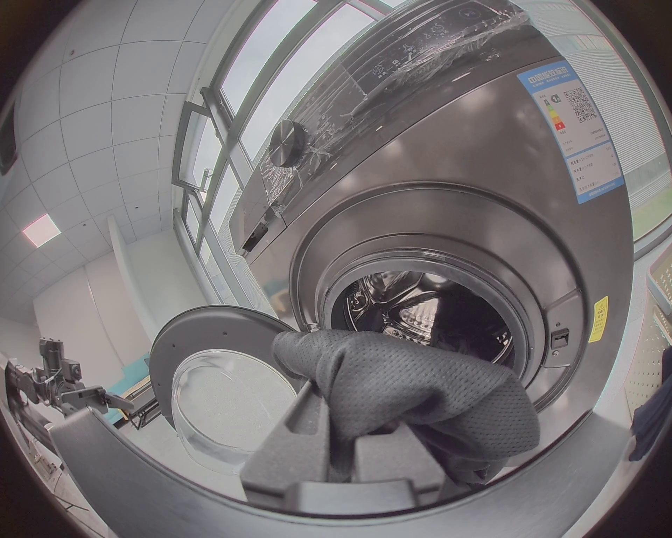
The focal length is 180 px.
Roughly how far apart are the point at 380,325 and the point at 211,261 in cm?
329.7

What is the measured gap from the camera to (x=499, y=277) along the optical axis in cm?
13.6

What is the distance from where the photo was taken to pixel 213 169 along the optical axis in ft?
5.559

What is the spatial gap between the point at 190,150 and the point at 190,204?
1032mm

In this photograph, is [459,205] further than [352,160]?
No

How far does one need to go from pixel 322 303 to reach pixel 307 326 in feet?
0.339

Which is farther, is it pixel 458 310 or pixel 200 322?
pixel 458 310

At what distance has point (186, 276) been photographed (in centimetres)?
295.3

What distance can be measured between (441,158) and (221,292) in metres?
3.790

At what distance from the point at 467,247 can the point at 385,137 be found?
0.410ft

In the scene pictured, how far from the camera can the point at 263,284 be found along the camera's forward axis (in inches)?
15.58

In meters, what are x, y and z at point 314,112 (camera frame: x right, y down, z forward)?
(-0.024, -0.171, 0.161)

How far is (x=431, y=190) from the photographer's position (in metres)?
0.140

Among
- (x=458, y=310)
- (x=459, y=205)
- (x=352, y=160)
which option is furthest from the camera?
(x=458, y=310)

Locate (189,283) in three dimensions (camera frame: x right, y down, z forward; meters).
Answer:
(-2.876, 0.283, 2.964)

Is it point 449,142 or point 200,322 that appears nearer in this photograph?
point 449,142

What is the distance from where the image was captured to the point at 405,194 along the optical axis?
0.511 ft

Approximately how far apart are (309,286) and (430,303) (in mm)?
379

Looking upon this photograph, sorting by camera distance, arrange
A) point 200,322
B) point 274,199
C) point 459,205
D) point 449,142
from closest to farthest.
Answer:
point 449,142 < point 459,205 < point 274,199 < point 200,322

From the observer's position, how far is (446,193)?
13.5cm

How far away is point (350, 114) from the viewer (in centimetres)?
13.7

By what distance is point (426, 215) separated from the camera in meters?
0.155

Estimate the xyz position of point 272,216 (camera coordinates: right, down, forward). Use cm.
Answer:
(-9.9, -8.1, 26.6)
